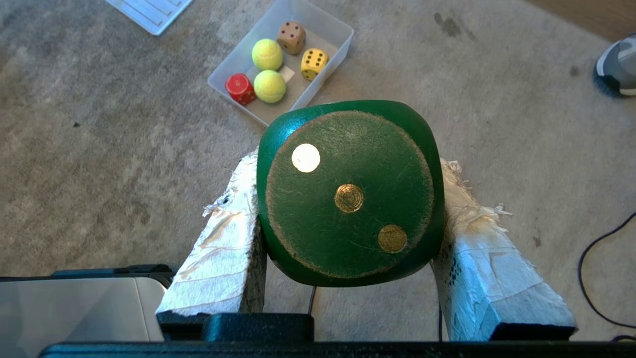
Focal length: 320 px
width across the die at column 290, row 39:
5.7 cm
